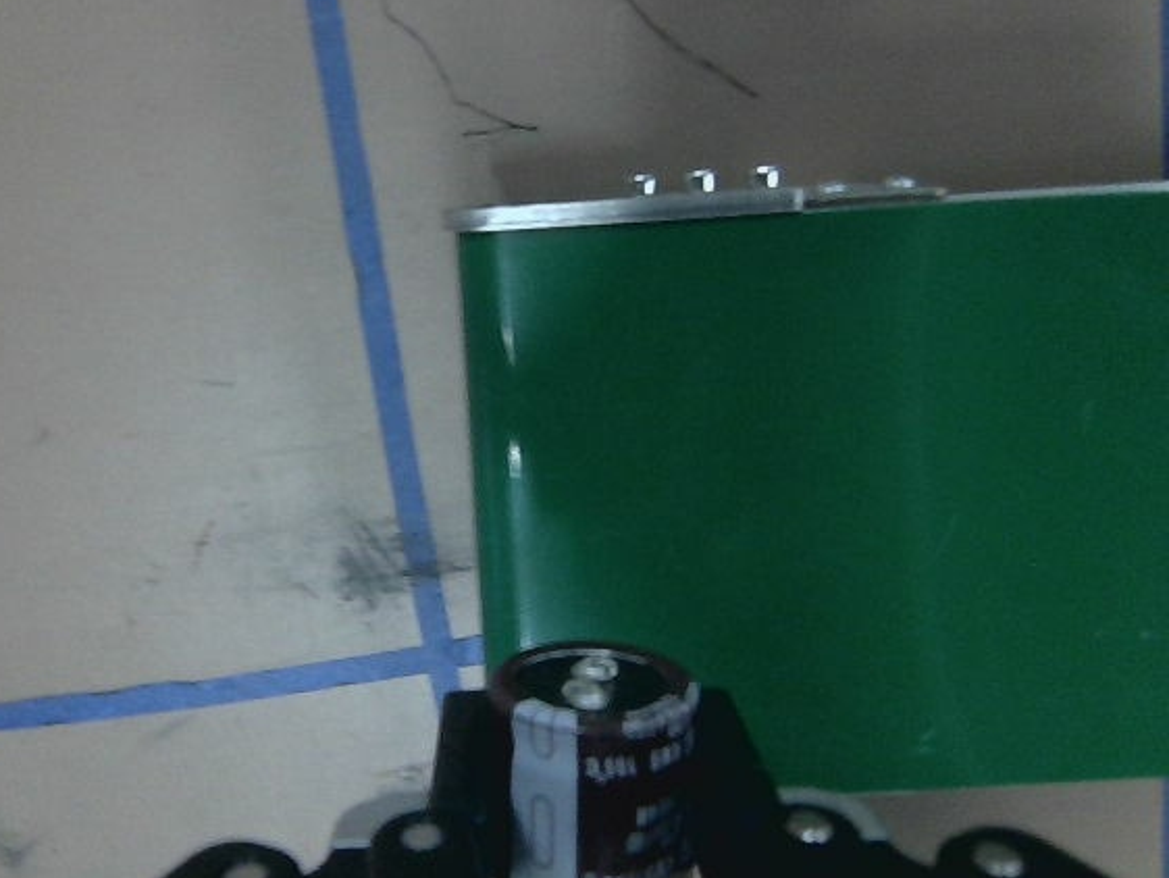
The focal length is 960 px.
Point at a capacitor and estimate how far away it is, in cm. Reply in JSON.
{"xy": [593, 712], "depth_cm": 13.5}
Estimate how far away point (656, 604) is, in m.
0.22
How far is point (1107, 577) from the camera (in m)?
0.22
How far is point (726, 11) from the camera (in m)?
0.25
